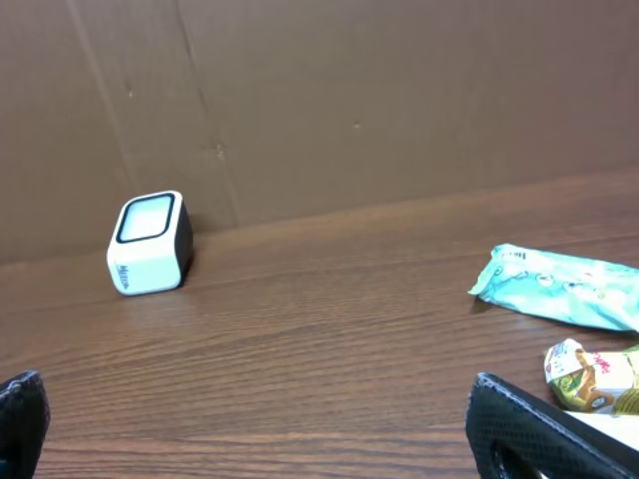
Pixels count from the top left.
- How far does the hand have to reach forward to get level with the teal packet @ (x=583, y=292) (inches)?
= 8.0
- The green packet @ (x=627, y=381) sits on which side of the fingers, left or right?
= right
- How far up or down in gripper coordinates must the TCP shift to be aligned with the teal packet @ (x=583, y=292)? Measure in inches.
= down 3.9
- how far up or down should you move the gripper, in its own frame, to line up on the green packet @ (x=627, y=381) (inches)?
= down 3.9
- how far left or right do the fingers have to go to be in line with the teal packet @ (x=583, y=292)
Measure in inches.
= right 9.6
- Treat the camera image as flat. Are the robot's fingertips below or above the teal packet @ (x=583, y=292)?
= below
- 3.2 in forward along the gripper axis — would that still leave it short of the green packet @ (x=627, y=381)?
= yes
